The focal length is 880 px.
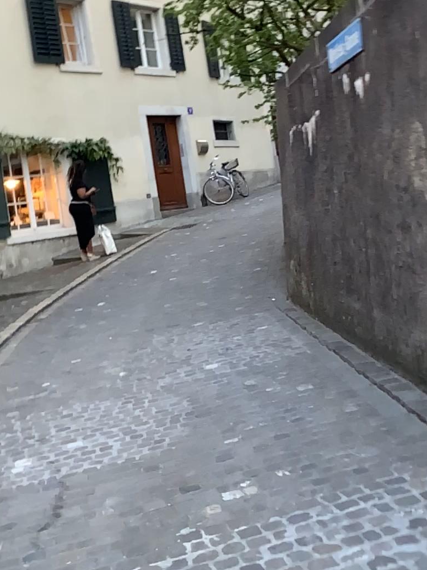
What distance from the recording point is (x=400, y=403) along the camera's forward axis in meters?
4.68

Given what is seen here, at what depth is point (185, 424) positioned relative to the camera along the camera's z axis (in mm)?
4966

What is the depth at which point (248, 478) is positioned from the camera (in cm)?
403

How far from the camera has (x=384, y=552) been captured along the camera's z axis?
3112mm

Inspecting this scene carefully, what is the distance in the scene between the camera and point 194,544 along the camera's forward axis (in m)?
3.45

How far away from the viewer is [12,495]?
4.32m
